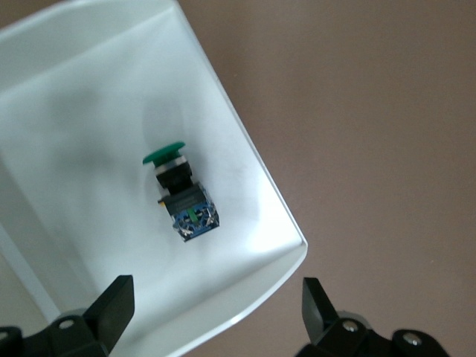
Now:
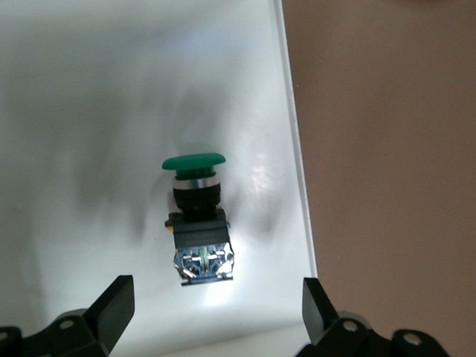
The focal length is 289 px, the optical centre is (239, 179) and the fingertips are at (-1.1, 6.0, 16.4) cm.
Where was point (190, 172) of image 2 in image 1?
[161, 158]
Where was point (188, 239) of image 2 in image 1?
[177, 206]
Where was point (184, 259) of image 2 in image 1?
[179, 223]
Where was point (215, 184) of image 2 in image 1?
[183, 162]
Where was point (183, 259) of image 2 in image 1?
[179, 222]
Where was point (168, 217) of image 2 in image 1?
[160, 198]
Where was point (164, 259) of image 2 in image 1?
[171, 233]
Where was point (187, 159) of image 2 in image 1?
[157, 151]
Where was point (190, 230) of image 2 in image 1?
[176, 199]
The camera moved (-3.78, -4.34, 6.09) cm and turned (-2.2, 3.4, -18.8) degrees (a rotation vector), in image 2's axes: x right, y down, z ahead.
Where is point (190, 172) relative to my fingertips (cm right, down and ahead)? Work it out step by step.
Match in image 1: (161, 158)
Lens distortion: small
With the camera's turn undone = (161, 158) rotated by (2.2, -3.4, 18.8) degrees = (155, 119)
Parallax in y = 119 - 172 = -53 px
Pixels from centre = 119 - 179 = -60 px
Depth = (focal length × move down - pixels from centre × move ahead) / parallax = (289 × (-4.34) - (-60) × 6.09) / (-53) = (-1254.26 - (-365.4)) / (-53) = -888.86 / (-53) = 16.8 cm
Right of the camera = (x - centre x) × depth / focal length = (190 - 239) × 16.8 / 289 = -2.8 cm
Down from the camera = (y - centre y) × depth / focal length = (172 - 179) × 16.8 / 289 = -0.4 cm
Offset = (right, down, depth) - fingertips = (-2.8, -0.4, 16.8) - (-1.1, 6.0, 16.4) = (-1.7, -6.4, 0.4) cm
Between the fingers? no
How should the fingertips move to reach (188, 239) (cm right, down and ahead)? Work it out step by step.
Match in image 1: (177, 206)
Lens distortion: small
With the camera's turn undone = (177, 206) rotated by (2.2, -3.4, 18.8) degrees = (156, 171)
Parallax in y = 171 - 239 = -68 px
Pixels from centre = 171 - 179 = -8 px
Depth = (focal length × move down - pixels from centre × move ahead) / parallax = (289 × (-4.34) - (-8) × 6.09) / (-68) = (-1254.26 - (-48.72)) / (-68) = -1205.54 / (-68) = 17.7 cm
Right of the camera = (x - centre x) × depth / focal length = (188 - 239) × 17.7 / 289 = -3.1 cm
Down from the camera = (y - centre y) × depth / focal length = (239 - 179) × 17.7 / 289 = 3.7 cm
Offset = (right, down, depth) - fingertips = (-3.1, 3.7, 17.7) - (-1.1, 6.0, 16.4) = (-2.0, -2.3, 1.3) cm
Between the fingers? no
